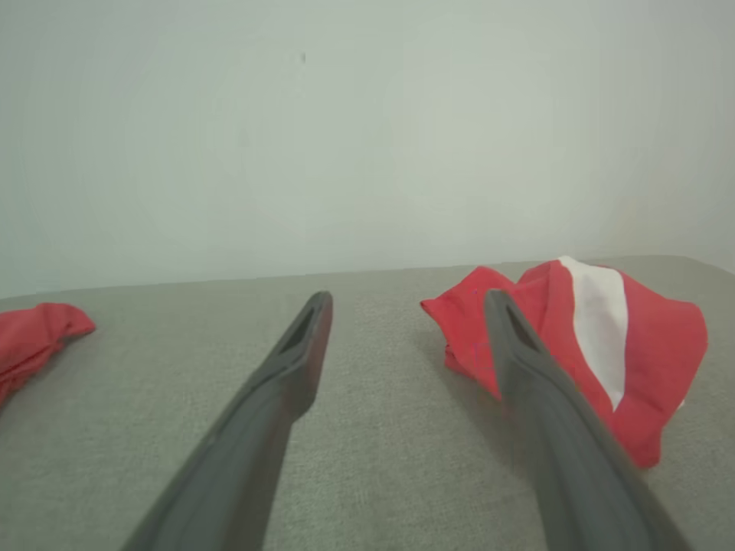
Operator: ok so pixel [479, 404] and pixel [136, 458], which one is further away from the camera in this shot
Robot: pixel [479, 404]
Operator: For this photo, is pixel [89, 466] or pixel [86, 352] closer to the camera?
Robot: pixel [89, 466]
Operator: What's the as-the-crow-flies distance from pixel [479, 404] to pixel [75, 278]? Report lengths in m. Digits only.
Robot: 0.589
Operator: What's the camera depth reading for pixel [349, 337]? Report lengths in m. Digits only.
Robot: 0.326
